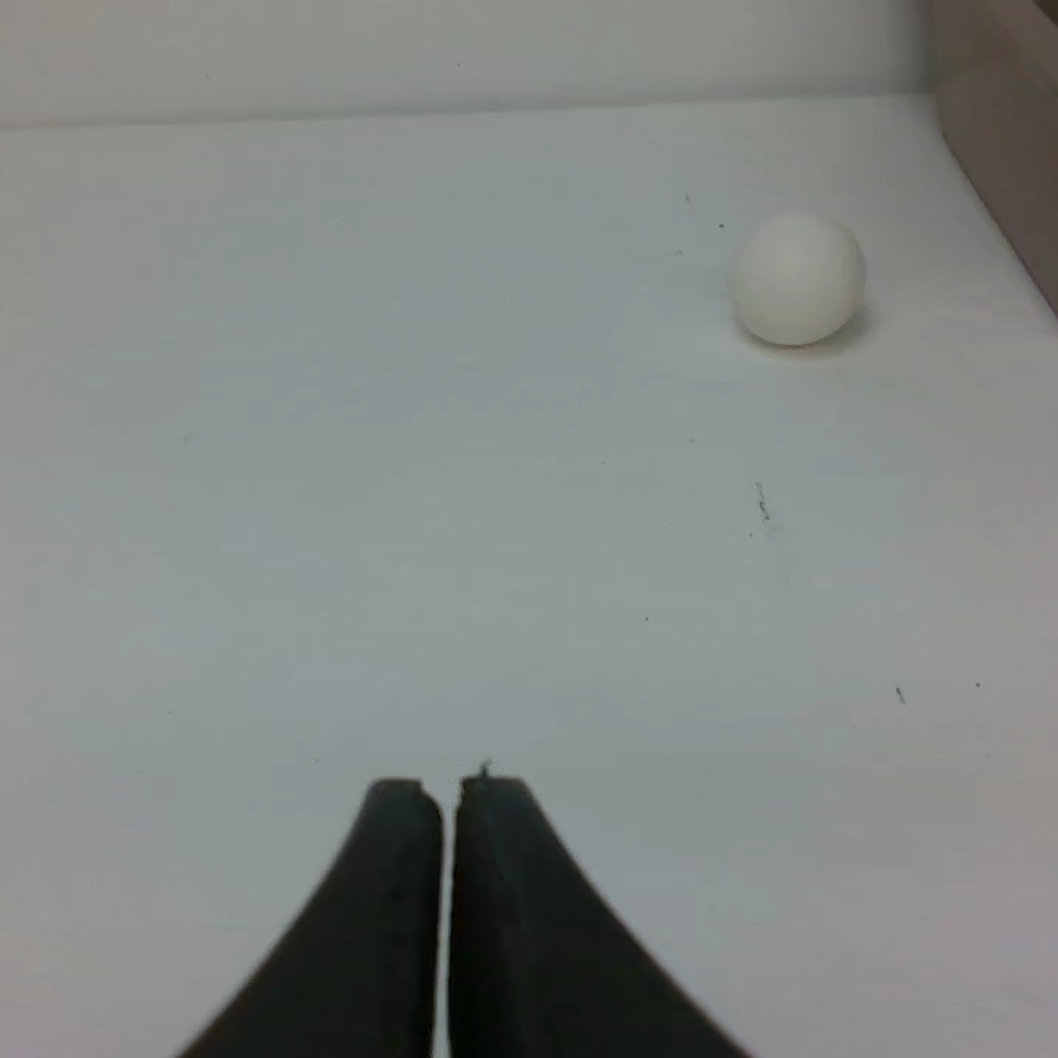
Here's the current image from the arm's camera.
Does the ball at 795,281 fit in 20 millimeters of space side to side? No.
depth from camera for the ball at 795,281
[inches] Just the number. 15.8
